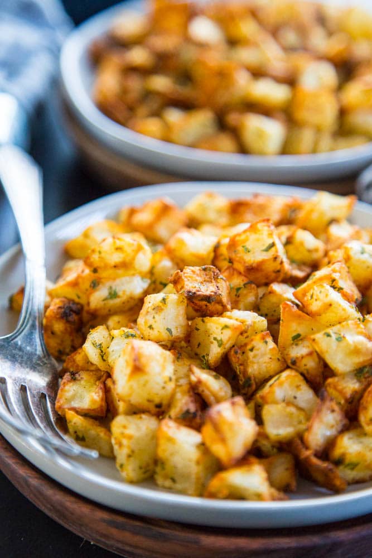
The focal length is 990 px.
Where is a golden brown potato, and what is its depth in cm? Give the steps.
Position in the image: (242, 484)
Edges: (208, 484), (283, 495)
Span in the image = sqrt((283 - 208)^2 + (495 - 484)^2) = 76 px
Physical span: about 2.3 cm
Distance from the camera = focal length * physical span / span in the image = 990 * 2.3 / 76 = 30.0 cm
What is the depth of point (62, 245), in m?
0.420
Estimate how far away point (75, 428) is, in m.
0.330
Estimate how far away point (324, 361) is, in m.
0.340
